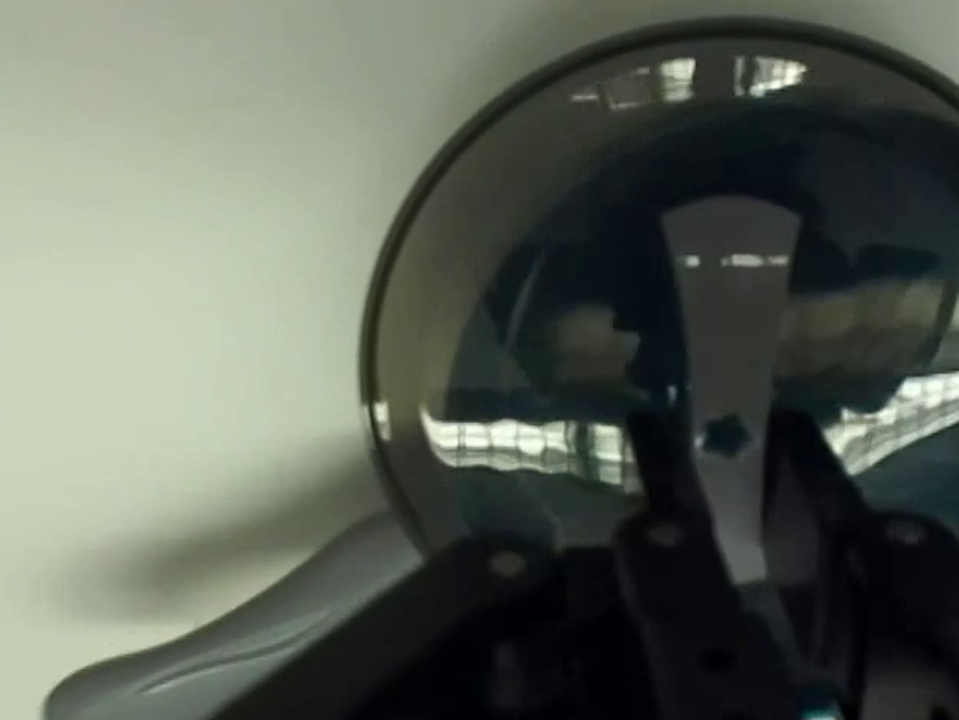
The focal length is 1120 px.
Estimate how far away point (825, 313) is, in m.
0.171
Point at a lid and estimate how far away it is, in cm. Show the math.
Pixel: (729, 228)
Endpoints: (723, 516), (728, 20)
Size in pixels = sqrt((728 - 723)^2 + (516 - 20)^2) = 496 px
Actual size: about 7.4 cm
Distance from the camera = focal length * actual size / size in pixels = 1120 * 7.4 / 496 = 16.7 cm
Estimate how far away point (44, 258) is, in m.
0.220
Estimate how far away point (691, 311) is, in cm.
17.0
